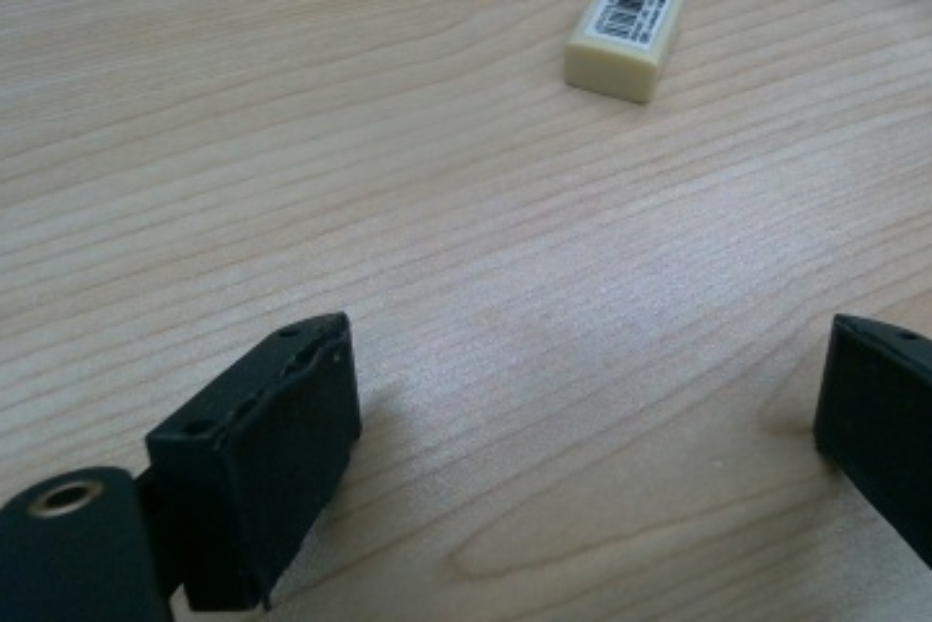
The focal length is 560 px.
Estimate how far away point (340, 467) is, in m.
0.09
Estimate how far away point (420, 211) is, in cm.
12.5
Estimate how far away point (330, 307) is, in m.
0.11
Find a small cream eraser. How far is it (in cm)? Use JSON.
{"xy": [622, 37], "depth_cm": 13.3}
